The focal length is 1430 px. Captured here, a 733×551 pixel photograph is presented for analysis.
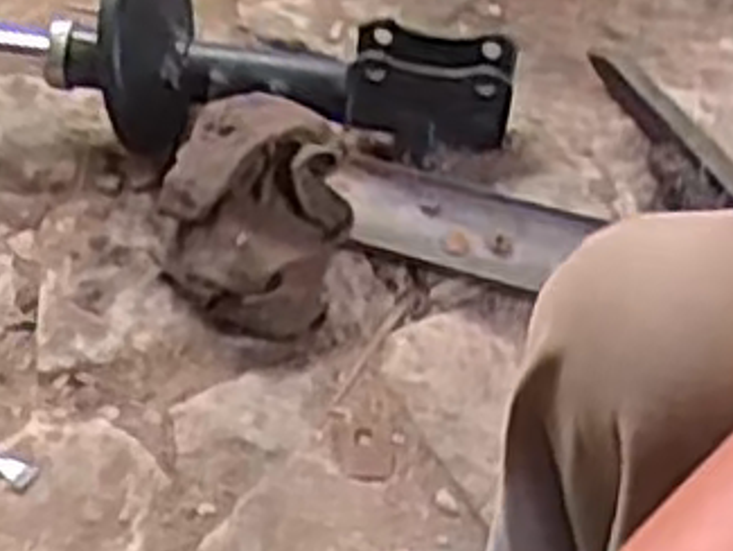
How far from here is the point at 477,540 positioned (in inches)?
36.73

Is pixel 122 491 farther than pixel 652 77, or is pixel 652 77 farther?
pixel 652 77

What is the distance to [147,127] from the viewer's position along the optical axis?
115.1cm

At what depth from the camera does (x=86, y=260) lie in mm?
1102

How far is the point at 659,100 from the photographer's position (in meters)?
1.18

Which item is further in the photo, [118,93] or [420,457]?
[118,93]

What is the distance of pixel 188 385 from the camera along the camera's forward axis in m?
1.02

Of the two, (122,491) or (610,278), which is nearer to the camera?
(610,278)

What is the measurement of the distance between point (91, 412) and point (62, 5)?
514mm

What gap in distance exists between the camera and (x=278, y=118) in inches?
40.61

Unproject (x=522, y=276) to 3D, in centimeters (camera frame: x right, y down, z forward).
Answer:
(11.3, 0.1, 104.9)

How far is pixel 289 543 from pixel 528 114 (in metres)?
0.44

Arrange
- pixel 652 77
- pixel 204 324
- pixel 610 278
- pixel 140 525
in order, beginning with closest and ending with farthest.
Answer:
1. pixel 610 278
2. pixel 140 525
3. pixel 204 324
4. pixel 652 77

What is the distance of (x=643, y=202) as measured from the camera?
1124 mm

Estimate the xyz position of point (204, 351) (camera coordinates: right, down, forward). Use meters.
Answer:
(-0.119, 0.055, 1.042)

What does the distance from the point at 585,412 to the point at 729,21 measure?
0.89 metres

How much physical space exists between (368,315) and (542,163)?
0.20m

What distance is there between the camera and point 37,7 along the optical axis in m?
1.35

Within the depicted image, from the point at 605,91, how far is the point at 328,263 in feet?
0.99

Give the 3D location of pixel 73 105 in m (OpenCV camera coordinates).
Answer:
(-0.253, -0.147, 1.219)

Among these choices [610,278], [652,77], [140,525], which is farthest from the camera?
[652,77]

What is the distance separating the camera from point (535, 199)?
1096 mm

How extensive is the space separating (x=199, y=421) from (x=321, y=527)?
0.372 feet
